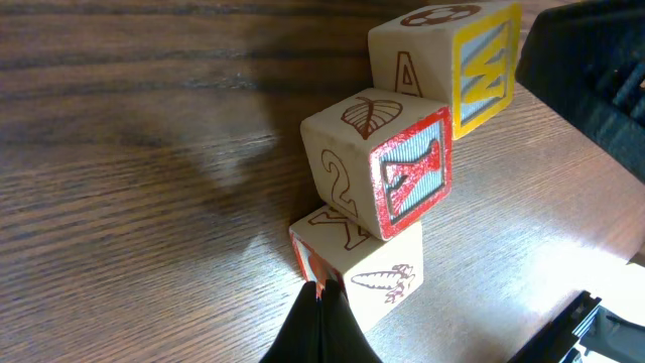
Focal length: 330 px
Would someone who claims the round symbol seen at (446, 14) lies right of the image centre be mistaken? no
To protect a centred gripper from the round symbol, on which side should a bumper pad go, right or left? right
